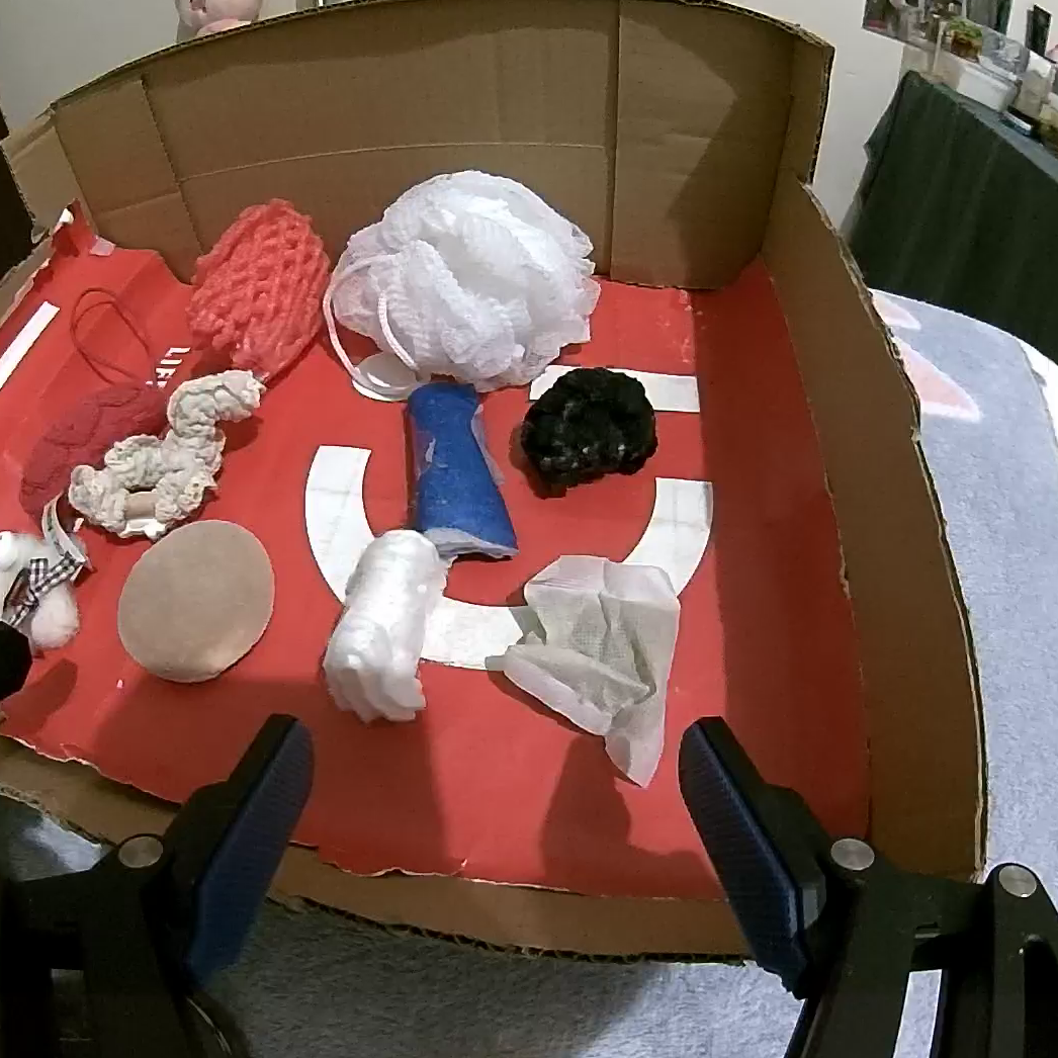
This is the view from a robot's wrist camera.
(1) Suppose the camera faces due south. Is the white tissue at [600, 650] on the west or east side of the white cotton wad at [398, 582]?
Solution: west
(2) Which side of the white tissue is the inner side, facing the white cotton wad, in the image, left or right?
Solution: left
